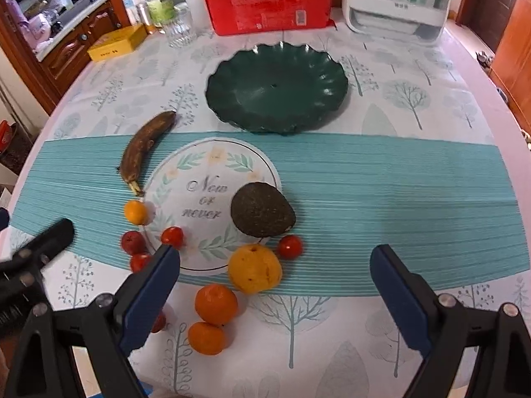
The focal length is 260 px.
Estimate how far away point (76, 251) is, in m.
0.293
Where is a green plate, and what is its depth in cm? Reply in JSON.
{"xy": [316, 84], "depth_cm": 41.5}
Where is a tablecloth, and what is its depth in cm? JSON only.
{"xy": [421, 188], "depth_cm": 30.8}
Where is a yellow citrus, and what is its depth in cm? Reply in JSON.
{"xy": [255, 269], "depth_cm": 22.9}
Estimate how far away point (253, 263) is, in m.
0.232
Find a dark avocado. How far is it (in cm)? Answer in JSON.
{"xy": [262, 209], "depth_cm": 26.6}
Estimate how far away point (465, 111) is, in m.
0.376
